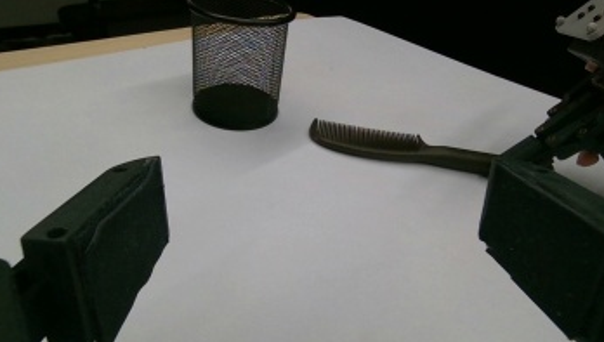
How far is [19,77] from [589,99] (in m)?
0.51

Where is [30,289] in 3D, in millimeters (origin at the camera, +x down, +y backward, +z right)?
(20, -62, -45)

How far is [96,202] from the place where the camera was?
0.237 ft

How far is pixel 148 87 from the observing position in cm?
38.3

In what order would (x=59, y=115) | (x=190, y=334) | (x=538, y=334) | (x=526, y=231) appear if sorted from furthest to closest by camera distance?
1. (x=59, y=115)
2. (x=538, y=334)
3. (x=190, y=334)
4. (x=526, y=231)

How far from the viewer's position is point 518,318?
226 millimetres

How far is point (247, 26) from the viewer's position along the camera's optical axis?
0.936 feet

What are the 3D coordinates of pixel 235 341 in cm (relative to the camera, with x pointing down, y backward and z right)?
(8.6, -18.9, -3.4)

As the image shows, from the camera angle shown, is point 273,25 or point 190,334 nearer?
point 190,334

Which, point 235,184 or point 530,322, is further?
point 235,184

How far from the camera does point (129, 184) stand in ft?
0.27

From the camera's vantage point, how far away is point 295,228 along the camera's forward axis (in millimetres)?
258

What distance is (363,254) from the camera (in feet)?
0.82

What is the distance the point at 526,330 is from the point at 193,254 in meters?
0.20

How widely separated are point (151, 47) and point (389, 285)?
40.2 centimetres

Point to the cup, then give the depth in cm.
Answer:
(240, 59), 30.4 cm

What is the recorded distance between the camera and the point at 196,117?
1.157 feet
